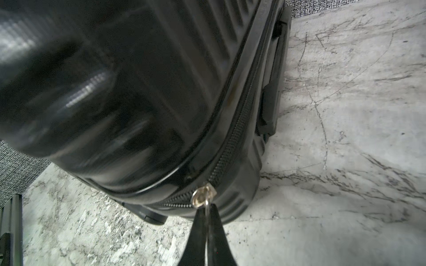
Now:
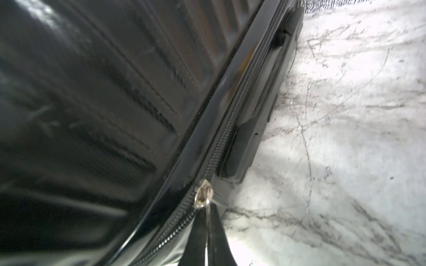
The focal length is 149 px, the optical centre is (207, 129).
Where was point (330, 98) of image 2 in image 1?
[340, 77]
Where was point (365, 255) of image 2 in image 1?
[381, 196]
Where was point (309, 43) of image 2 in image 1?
[318, 36]
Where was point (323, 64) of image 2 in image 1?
[331, 52]
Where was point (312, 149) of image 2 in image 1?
[326, 119]
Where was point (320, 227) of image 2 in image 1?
[337, 179]
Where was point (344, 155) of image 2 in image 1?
[357, 120]
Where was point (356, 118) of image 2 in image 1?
[365, 90]
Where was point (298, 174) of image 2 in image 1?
[314, 139]
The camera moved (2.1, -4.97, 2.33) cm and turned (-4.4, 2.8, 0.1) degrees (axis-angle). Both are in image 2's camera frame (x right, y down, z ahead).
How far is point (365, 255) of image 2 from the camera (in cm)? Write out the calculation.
Match in image 1: (381, 196)
Lens distortion: small, but non-square pixels can throw off triangulation
Estimated depth ≈ 12.1 cm
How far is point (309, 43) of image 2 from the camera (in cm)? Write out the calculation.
Match in image 1: (318, 36)
Lens distortion: small, but non-square pixels can throw off triangulation
Estimated depth ≈ 26.4 cm
